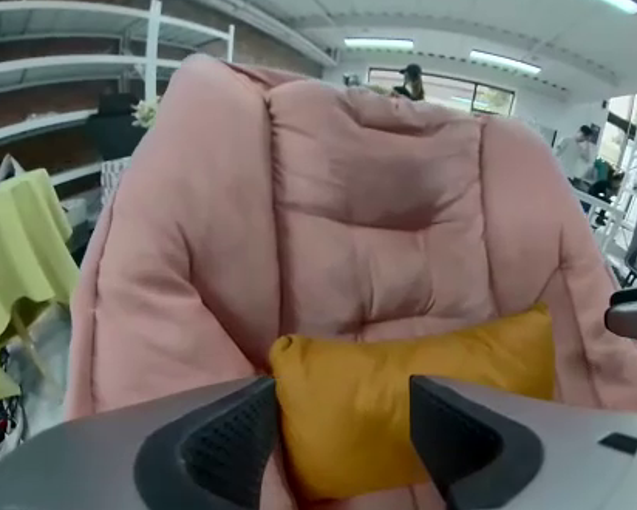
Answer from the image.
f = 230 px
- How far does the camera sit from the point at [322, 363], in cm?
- approx. 18.7 centimeters
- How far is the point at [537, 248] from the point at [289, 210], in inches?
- approx. 14.8 inches
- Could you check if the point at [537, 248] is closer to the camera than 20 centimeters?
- no
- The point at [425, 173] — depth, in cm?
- approx. 30.4 centimeters
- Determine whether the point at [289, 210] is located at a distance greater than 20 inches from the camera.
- no
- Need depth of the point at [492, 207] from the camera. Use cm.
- approx. 33.2 centimeters
